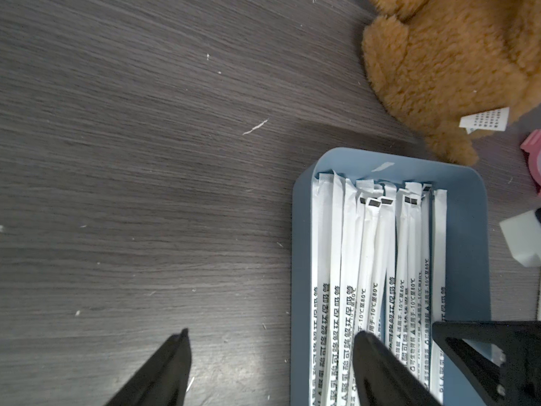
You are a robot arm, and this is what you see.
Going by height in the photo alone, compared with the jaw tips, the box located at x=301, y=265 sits higher.
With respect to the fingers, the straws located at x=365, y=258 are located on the right.
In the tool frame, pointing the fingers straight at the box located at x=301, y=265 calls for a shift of 0.026 meters to the right and 0.025 meters down.
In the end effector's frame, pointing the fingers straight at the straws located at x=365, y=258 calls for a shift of 0.083 meters to the right and 0.037 meters down.
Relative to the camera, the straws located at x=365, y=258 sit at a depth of 0.205 meters.
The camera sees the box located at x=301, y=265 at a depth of 0.178 meters.
